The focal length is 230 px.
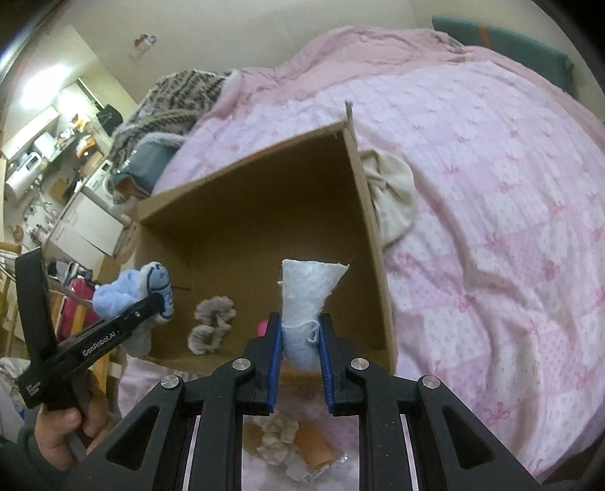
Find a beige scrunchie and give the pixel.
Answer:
(210,325)

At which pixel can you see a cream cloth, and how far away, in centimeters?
(393, 196), 26.9 centimeters

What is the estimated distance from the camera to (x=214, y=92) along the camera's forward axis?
2.474 feet

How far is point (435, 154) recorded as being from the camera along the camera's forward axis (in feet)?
0.96

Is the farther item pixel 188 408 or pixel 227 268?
pixel 227 268

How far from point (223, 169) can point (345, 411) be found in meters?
0.21

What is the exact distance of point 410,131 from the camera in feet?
1.12

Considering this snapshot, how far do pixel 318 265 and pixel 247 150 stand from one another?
1.780ft

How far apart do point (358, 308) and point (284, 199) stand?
0.15 m

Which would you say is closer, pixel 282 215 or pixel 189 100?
pixel 282 215

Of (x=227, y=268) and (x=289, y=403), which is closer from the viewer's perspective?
(x=289, y=403)

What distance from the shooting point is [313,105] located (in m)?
0.60

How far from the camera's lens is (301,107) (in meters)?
0.66

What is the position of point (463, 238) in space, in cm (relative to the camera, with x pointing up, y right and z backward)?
(2.7, 18.8, -22.1)

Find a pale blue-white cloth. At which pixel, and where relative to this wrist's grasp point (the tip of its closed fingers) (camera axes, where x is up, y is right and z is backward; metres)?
[306, 295], offset (0.020, 0.002, 0.012)

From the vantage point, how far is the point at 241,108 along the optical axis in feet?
2.65

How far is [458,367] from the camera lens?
159mm

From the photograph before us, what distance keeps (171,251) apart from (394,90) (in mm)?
655

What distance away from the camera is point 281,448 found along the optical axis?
0.545 ft

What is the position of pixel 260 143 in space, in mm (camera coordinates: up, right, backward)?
(313, -107, -551)
